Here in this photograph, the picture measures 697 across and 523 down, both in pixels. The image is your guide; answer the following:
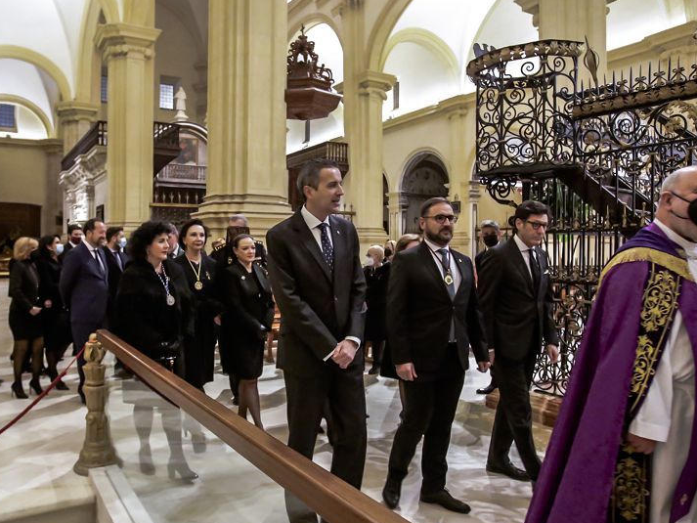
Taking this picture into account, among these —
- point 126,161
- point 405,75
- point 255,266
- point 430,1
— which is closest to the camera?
point 255,266

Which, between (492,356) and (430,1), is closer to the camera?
(492,356)

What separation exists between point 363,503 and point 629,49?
16700 millimetres

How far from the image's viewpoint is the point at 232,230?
4577 millimetres

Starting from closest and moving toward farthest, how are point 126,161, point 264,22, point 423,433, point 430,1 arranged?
point 423,433
point 264,22
point 126,161
point 430,1

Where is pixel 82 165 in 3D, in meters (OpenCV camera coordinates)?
(-7.82, -2.81, 17.96)

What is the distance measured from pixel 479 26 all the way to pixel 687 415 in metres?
19.6

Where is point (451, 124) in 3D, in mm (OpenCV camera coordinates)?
(3220, -4325, 20239)

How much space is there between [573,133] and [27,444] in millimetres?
4833

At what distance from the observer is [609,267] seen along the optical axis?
2.30 m

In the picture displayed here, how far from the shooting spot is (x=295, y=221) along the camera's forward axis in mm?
2938

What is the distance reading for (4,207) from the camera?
2818 cm

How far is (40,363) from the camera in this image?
566cm

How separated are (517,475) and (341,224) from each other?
6.48 ft

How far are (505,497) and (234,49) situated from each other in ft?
19.9

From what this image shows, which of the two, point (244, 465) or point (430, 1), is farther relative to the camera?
point (430, 1)

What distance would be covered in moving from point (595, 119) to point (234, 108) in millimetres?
4015

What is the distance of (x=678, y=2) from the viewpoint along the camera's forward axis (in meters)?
14.6

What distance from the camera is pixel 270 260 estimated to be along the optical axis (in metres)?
2.89

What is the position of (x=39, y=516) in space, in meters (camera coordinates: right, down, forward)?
(-1.69, 1.40, 3.26)

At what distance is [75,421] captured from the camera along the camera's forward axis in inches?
186

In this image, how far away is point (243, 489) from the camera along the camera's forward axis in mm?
2032

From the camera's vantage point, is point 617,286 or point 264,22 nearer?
point 617,286
